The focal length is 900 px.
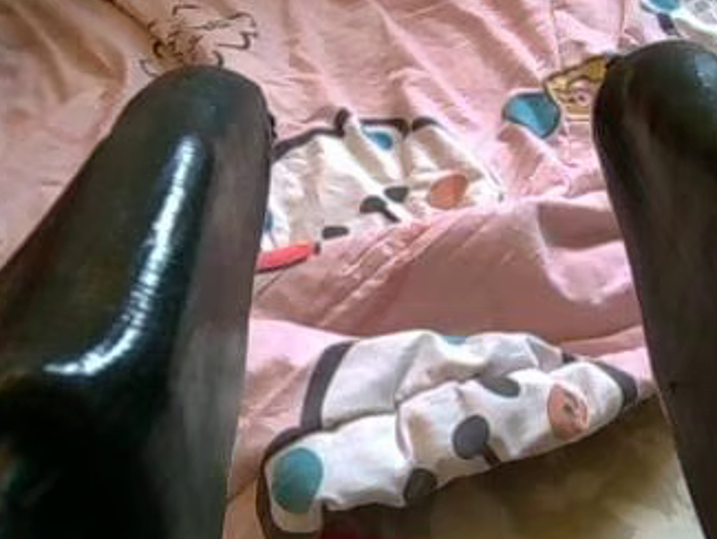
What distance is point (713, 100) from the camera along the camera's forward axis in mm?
73

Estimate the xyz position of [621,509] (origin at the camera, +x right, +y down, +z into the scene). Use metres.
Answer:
(0.133, 0.121, 0.447)

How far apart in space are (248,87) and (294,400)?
33.8 cm

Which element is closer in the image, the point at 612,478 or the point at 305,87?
the point at 612,478

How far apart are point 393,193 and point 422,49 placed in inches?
7.17

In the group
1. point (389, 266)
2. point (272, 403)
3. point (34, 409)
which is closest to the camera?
point (34, 409)

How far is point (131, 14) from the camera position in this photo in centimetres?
79.2

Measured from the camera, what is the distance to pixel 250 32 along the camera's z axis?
29.14 inches

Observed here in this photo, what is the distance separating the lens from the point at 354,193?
60.5 centimetres

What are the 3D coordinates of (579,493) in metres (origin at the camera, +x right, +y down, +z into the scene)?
(0.113, 0.115, 0.455)

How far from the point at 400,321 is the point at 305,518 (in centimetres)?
14.4

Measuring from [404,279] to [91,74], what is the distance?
14.73 inches

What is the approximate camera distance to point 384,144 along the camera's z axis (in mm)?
643

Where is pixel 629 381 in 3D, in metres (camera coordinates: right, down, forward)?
(0.137, 0.056, 0.442)

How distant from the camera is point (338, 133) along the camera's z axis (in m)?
0.65

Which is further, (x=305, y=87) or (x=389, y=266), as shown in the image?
(x=305, y=87)

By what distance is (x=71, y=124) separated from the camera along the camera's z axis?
2.231 feet

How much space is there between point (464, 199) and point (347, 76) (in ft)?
0.62

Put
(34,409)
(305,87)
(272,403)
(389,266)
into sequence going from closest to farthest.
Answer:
(34,409), (272,403), (389,266), (305,87)

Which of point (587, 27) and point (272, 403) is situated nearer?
point (272, 403)

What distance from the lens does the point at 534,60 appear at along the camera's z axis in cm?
70.0

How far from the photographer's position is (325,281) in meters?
0.51

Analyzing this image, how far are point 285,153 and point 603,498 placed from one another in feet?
1.07
